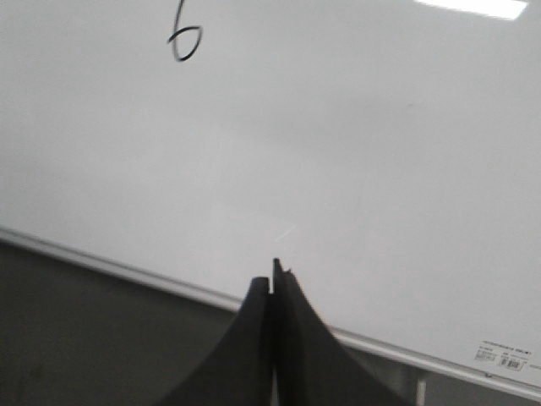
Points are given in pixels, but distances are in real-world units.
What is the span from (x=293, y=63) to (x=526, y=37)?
0.576ft

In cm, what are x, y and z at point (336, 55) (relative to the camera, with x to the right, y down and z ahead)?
(5.7, -11.4, 34.6)

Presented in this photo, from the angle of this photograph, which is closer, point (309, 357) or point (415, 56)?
point (309, 357)

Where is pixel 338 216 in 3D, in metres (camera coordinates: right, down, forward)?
(0.069, 0.022, 0.405)

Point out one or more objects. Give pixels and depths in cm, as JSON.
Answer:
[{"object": "small label", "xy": [502, 355], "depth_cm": 42.4}]

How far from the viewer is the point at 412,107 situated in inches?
13.73

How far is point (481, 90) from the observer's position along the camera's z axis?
332mm

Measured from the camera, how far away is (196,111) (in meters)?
0.398

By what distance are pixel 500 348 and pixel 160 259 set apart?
14.59 inches

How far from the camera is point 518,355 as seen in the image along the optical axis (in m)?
0.420

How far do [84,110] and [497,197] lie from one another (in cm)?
40.0

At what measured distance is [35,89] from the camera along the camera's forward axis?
0.432m

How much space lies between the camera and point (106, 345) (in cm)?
113.7

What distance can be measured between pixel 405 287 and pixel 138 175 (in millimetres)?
298

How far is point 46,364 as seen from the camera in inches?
43.61

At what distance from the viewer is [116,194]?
0.459 metres

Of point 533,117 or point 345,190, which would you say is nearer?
point 533,117

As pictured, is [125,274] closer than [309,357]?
No
